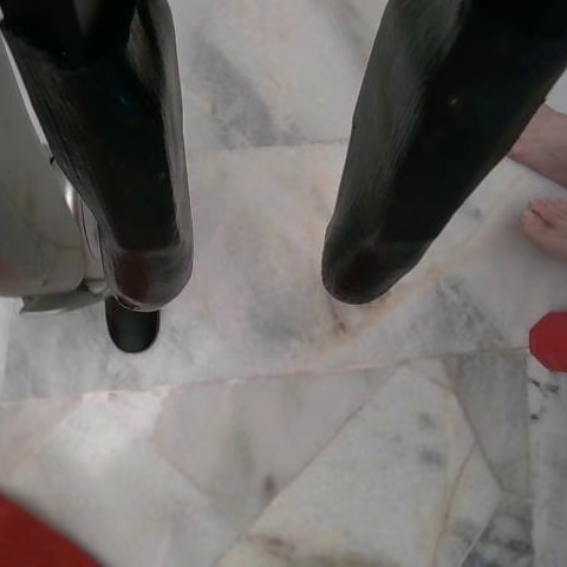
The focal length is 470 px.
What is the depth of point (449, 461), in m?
0.630
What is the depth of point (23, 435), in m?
0.591
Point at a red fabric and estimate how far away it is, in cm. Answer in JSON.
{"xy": [564, 339], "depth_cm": 60.3}
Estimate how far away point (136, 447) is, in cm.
60.0
